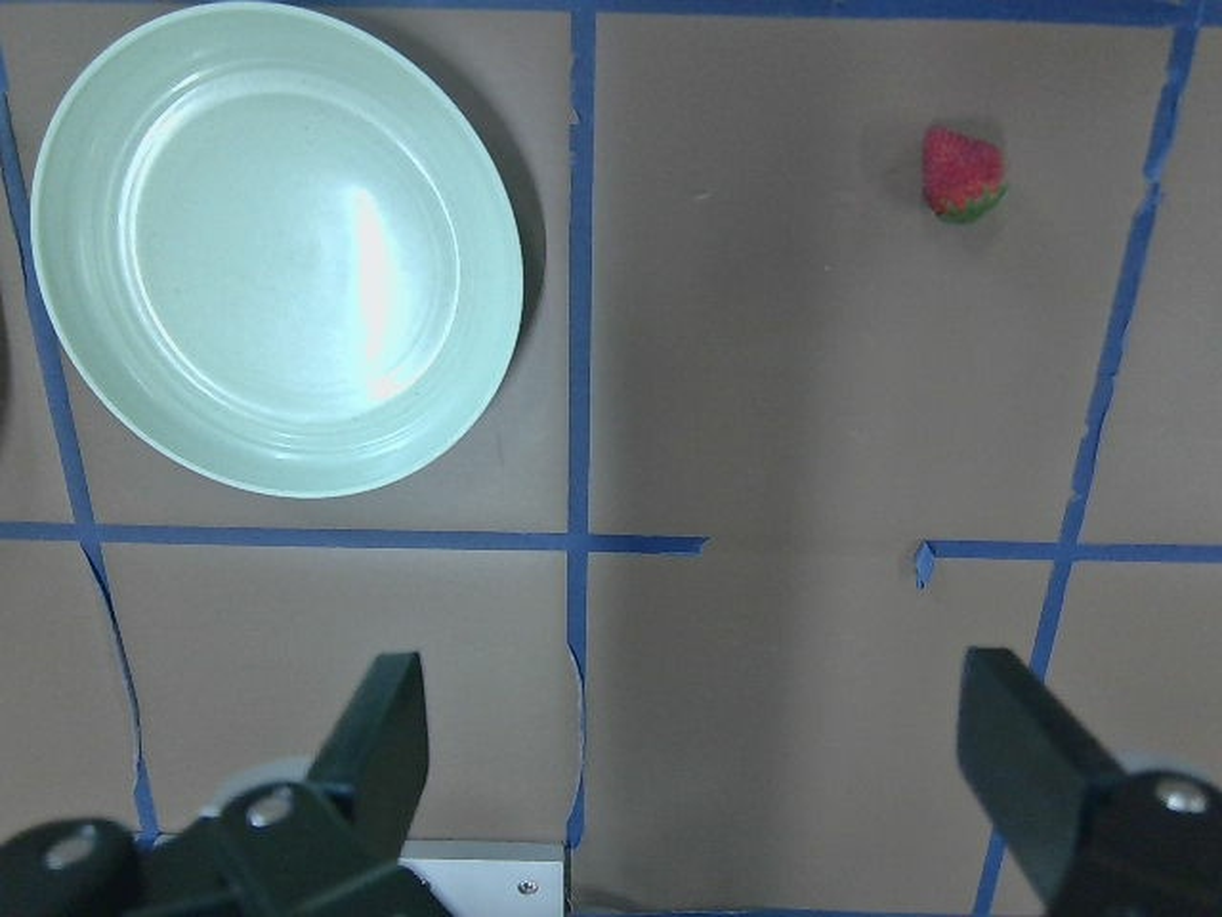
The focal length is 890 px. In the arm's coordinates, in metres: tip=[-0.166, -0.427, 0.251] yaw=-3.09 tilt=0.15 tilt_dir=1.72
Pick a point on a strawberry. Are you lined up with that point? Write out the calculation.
Strawberry: at (961, 167)
Spot straight below the gripper: (655, 344)
Gap right in the picture ≈ 0.119 m
Gap up in the picture ≈ 0.074 m
Picture right, in the arm's axes = (cos(yaw), sin(yaw)) = (cos(-3.09), sin(-3.09)) = (-0.999, -0.052)
Picture up, in the arm's axes = (-sin(yaw), cos(yaw)) = (0.052, -0.999)
Move = gap right × picture right + gap up × picture up = 0.119 × (-0.999, -0.052) + 0.074 × (0.052, -0.999) = (-0.115, -0.080) m
New position = tip + move = (-0.166, -0.427) + (-0.115, -0.080) = (-0.281, -0.507) m
Distance to move = √((-0.115)² + (-0.080)²) = 0.140 m
Lined up (within 0.02 m)? 0.140 ≥ 0.02, so no
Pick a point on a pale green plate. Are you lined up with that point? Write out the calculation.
Pale green plate: at (277, 253)
Spot straight below the gripper: (655, 344)
Gap right in the picture ≈ -0.160 m
Gap up in the picture ≈ 0.043 m
Picture right, in the arm's axes = (cos(yaw), sin(yaw)) = (cos(-3.09), sin(-3.09)) = (-0.999, -0.052)
Picture up, in the arm's axes = (-sin(yaw), cos(yaw)) = (0.052, -0.999)
Move = gap right × picture right + gap up × picture up = -0.160 × (-0.999, -0.052) + 0.043 × (0.052, -0.999) = (0.162, -0.035) m
New position = tip + move = (-0.166, -0.427) + (0.162, -0.035) = (-0.004, -0.462) m
Distance to move = √(0.162² + (-0.035)²) = 0.166 m
Lined up (within 0.02 m)? 0.166 ≥ 0.02, so no
